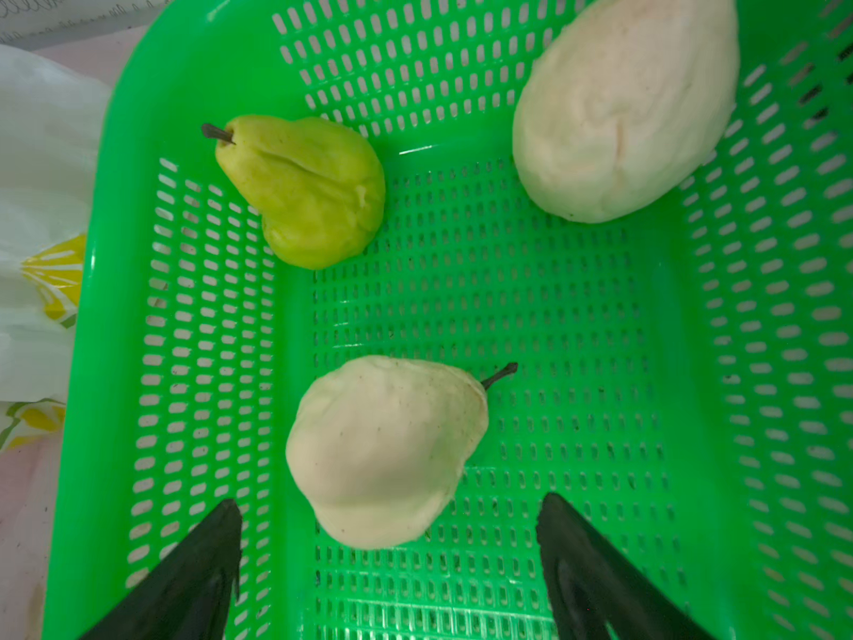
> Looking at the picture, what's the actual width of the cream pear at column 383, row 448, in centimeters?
I'd put it at 6.6 centimeters.
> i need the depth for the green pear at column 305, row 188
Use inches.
About 6.0 inches from the camera.
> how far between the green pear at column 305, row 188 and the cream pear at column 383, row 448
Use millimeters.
About 104 millimeters, straight-line.
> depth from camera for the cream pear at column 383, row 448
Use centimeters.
I'd estimate 12.1 centimeters.
